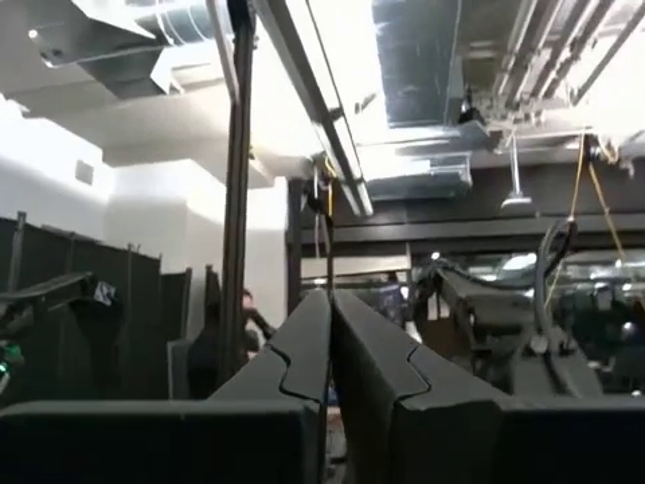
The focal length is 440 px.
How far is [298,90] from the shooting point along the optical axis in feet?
7.586

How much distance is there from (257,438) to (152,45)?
2.764m

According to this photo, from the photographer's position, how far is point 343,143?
2959 millimetres

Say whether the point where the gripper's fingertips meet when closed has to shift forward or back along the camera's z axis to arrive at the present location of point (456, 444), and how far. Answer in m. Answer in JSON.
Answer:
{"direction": "back", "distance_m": 0.065}

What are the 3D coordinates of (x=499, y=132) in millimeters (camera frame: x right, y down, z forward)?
(1477, -921, 3744)

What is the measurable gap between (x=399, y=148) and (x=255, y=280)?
167.8 cm

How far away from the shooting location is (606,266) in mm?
4420

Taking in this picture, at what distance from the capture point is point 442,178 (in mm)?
4382

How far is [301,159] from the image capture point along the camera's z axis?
3.963 meters

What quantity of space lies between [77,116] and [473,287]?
3866mm

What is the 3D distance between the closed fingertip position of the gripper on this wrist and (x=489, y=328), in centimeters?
33.0

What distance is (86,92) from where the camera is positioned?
3.189 meters

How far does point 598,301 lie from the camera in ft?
14.294

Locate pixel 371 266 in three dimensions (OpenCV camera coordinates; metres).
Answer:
(0.540, 0.277, 4.945)

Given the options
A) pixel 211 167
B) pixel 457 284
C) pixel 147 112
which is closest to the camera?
pixel 457 284

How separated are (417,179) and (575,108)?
1427 millimetres

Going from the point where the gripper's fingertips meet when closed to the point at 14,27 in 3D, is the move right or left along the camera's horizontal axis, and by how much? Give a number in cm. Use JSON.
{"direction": "left", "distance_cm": 188.6}

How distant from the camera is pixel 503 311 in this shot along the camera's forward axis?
1.353 feet

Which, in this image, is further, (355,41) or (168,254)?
(168,254)

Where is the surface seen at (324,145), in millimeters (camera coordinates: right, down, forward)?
(9, -658, 2993)

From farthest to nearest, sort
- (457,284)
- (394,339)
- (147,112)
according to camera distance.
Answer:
(147,112), (457,284), (394,339)

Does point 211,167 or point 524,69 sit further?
point 211,167

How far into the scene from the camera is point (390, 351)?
2.86 inches

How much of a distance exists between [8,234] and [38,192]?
1002mm

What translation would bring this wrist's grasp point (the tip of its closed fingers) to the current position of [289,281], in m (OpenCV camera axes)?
(-0.283, 0.310, 3.519)

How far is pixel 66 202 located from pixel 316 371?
3.955 meters

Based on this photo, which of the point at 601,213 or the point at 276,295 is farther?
the point at 601,213
